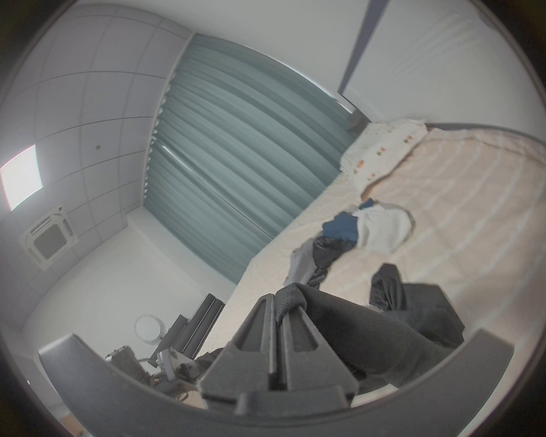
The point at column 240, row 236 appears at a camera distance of 2.19 m.
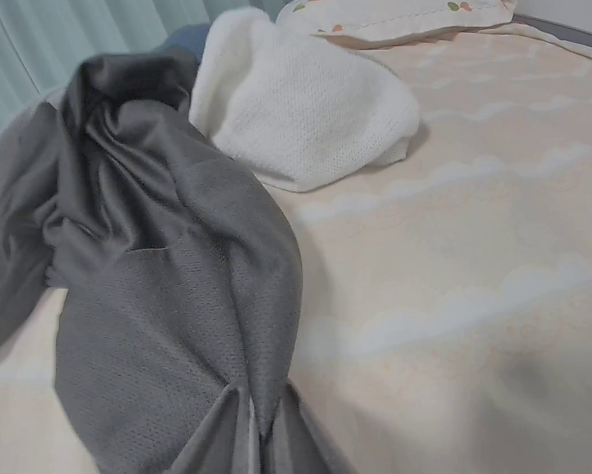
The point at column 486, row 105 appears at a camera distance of 0.21 m.
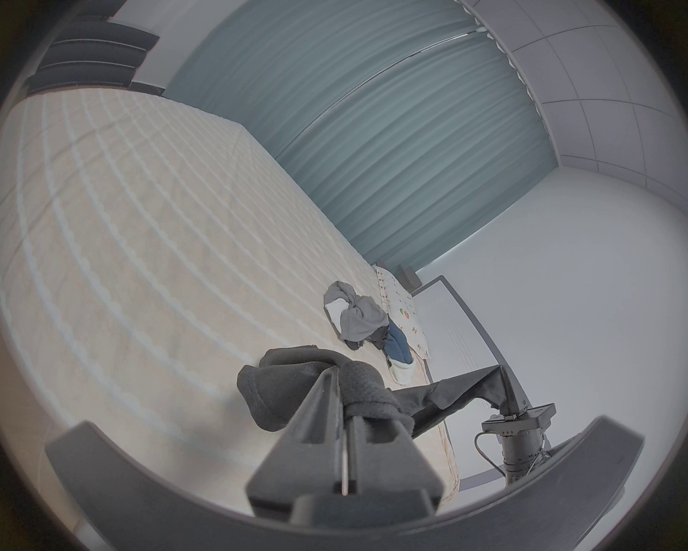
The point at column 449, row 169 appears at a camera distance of 1.36 m.
